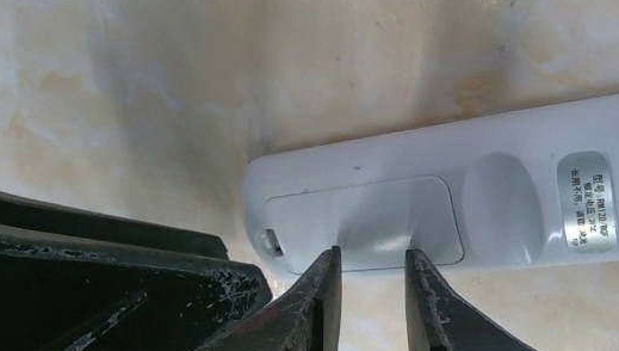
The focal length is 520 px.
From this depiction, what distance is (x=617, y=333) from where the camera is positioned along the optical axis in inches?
5.86

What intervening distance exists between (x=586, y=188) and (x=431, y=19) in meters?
0.061

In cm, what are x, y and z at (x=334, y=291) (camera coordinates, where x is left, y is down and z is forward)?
(-0.7, 3.1, 13.5)

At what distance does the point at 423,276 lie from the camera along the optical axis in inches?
4.63

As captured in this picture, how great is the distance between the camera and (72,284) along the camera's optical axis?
0.127 meters

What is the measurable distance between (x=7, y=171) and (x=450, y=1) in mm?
205

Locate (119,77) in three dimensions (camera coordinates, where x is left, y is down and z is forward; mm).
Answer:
(66, -35, 196)

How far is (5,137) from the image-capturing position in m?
0.236

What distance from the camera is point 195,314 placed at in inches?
5.71

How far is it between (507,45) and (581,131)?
3.2cm

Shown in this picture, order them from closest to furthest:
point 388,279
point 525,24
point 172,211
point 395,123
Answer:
point 525,24 < point 395,123 < point 388,279 < point 172,211

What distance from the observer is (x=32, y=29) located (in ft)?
0.672

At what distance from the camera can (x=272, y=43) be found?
0.538ft

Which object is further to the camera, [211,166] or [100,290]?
[211,166]

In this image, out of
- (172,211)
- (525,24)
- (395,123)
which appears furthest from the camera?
(172,211)

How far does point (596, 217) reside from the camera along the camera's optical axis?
0.117m

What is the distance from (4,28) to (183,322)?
14.1 cm

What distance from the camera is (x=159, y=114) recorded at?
0.640 ft

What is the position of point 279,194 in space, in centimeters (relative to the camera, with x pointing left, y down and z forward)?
(0.8, 0.6, 16.1)

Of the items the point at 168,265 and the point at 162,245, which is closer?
the point at 168,265

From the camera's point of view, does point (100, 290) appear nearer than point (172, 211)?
Yes

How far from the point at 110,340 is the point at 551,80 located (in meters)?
0.131

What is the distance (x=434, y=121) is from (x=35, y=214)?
119 mm
